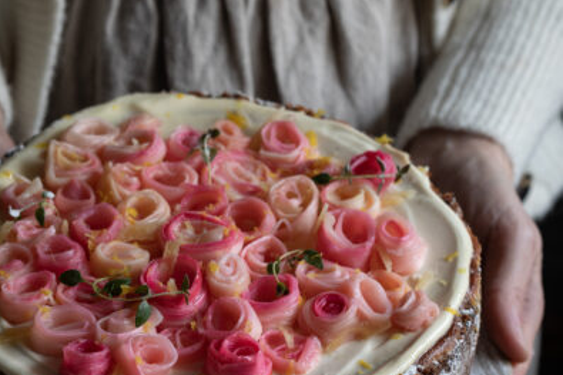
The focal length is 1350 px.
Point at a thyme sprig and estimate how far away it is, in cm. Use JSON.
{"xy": [126, 291], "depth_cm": 59.2}
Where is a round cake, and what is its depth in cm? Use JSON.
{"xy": [207, 320], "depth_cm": 58.4}
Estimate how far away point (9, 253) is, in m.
0.615
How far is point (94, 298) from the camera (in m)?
0.595
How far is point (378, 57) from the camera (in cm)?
74.5
